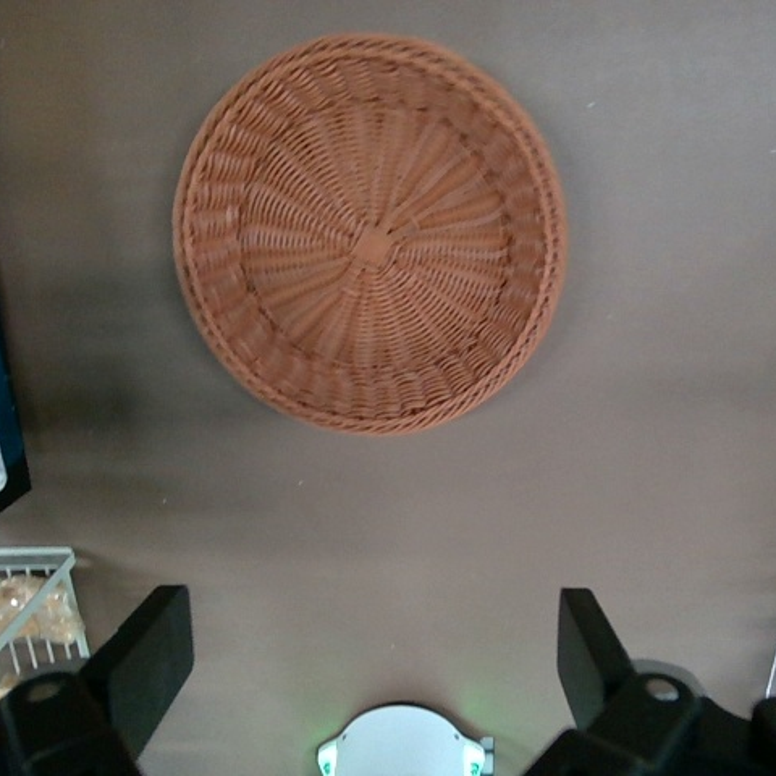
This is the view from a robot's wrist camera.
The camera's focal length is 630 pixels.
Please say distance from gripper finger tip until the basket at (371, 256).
385 mm.
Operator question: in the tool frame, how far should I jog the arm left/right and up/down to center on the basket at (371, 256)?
Left 31 mm, up 107 mm.
